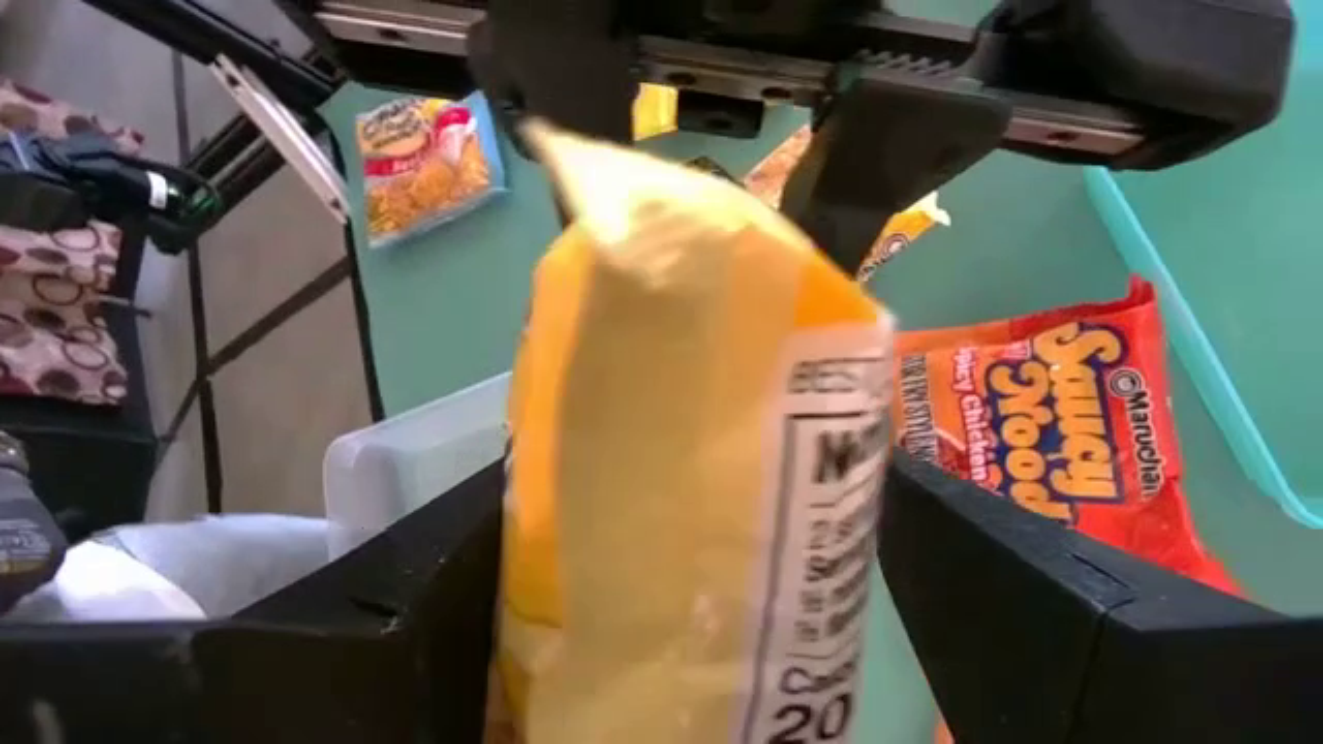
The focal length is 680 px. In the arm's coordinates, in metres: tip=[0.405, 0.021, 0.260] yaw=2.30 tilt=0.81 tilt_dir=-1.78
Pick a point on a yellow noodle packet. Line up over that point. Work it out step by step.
Yellow noodle packet: pixel (699, 393)
Where the gripper would land: (722, 483)
Offset right in the picture ≈ 0.020 m, ignoring height (the point only appears left of the landing spot because of the viewpoint)
Offset up in the picture ≈ 0.003 m
Picture right, in the arm's axes = (cos(yaw), sin(yaw)) = (cos(2.30), sin(2.30)) = (-0.666, 0.746)
Picture up, in the arm's axes = (-sin(yaw), cos(yaw)) = (-0.746, -0.666)
Move = offset right × picture right + offset up × picture up = 0.020 × (-0.666, 0.746) + 0.003 × (-0.746, -0.666) = (-0.016, 0.013) m
Goal = tip + move = (0.405, 0.021) + (-0.016, 0.013) = (0.389, 0.034) m
Distance to move = √((-0.016)² + 0.013²) = 0.021 m
Already lined up (within 0.02 m)? 0.021 ≥ 0.02, so no
